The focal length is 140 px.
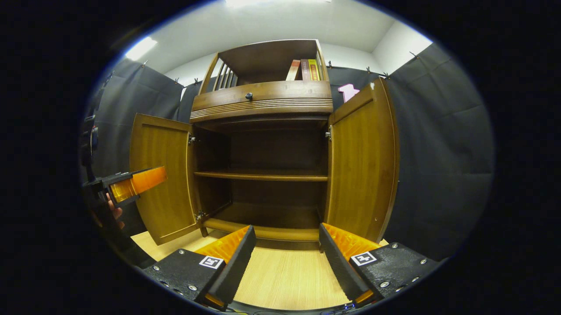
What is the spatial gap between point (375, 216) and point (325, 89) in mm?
458

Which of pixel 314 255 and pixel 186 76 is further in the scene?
pixel 186 76

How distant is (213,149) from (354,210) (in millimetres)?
705

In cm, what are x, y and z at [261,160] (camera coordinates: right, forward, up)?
(-12.3, 86.9, 0.4)

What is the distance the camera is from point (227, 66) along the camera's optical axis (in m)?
0.683

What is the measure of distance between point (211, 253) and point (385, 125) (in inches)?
10.45

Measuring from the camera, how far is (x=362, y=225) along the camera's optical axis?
204mm

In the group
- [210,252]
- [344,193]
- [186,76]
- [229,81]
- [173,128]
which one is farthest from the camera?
[186,76]

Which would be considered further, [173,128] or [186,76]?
[186,76]

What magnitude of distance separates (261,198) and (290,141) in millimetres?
454

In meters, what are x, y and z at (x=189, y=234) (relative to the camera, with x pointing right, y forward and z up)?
(-0.483, 0.515, -0.435)

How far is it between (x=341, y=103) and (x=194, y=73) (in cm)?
166.3

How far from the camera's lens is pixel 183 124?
453 millimetres

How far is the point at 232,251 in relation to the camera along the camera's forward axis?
92 mm

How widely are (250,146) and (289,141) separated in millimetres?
248

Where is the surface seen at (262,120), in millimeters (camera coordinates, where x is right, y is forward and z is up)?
(-67, 477, 163)

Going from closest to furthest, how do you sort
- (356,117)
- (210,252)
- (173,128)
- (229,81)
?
(210,252), (356,117), (173,128), (229,81)

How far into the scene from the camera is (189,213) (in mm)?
479

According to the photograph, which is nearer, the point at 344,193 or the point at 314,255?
the point at 344,193

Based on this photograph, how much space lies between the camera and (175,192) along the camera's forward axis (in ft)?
1.379

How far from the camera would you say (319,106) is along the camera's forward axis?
0.417 metres

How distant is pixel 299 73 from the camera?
0.605 m

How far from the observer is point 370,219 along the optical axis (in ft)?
0.604
